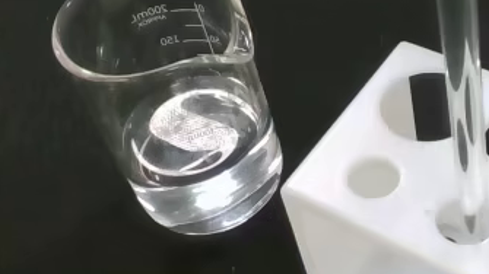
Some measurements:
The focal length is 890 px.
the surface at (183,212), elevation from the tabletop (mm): 19
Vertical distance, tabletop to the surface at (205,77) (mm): 88
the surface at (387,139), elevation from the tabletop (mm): 90
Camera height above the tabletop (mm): 301
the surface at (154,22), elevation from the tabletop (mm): 70
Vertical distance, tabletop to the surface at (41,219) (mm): 0
